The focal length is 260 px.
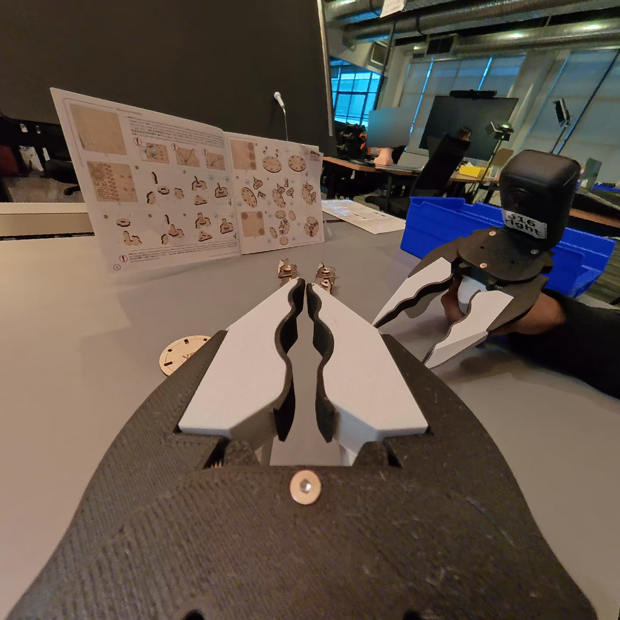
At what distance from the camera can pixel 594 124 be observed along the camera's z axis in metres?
4.78

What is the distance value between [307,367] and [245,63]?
0.45 m

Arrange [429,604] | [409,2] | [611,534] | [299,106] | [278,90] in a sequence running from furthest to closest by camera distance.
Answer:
[409,2] → [299,106] → [278,90] → [611,534] → [429,604]

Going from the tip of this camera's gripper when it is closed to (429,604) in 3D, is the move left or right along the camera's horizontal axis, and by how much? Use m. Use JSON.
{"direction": "right", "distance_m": 0.017}

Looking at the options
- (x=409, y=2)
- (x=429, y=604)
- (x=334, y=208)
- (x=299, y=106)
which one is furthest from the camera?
(x=409, y=2)

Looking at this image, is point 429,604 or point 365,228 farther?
point 365,228

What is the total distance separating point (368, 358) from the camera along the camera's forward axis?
8.5 cm

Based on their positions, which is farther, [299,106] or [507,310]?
[299,106]

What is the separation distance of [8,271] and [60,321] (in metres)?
0.13

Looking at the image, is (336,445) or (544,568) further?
(336,445)

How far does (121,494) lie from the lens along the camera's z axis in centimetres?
5.2

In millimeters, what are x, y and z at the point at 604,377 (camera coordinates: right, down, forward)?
(309, 71, 273)

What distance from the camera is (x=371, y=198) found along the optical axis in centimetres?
241.7

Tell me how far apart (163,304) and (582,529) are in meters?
0.38

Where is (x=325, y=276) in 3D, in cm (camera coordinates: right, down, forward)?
(2.3, -5.0, 39.1)

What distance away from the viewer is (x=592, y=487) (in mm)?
187

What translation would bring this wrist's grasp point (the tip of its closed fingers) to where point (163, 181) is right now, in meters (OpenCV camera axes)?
(-0.174, -0.138, 0.157)

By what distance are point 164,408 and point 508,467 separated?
0.08 m

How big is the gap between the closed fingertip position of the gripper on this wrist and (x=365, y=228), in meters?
0.54

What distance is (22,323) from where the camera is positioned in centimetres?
23.0

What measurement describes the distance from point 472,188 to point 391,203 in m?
2.89

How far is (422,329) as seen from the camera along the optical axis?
32.0cm

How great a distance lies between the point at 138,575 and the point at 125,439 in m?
0.03

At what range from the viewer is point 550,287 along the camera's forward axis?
0.37 m

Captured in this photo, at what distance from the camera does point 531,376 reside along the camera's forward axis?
0.28m

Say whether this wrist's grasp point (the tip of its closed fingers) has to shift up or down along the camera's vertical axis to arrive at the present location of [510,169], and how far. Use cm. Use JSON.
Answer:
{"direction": "up", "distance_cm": 9.0}

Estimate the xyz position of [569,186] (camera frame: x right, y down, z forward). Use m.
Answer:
(0.178, -0.085, 0.179)
